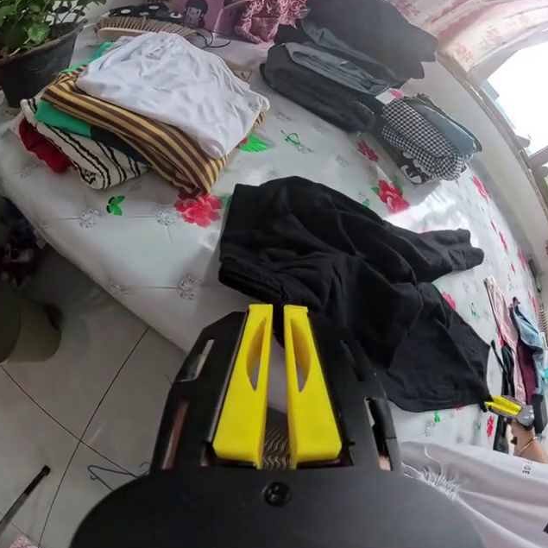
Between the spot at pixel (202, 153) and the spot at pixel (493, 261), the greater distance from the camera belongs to the spot at pixel (493, 261).
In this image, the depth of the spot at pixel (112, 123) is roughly twenty-five centimetres.
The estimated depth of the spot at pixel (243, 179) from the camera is forty-five centimetres.
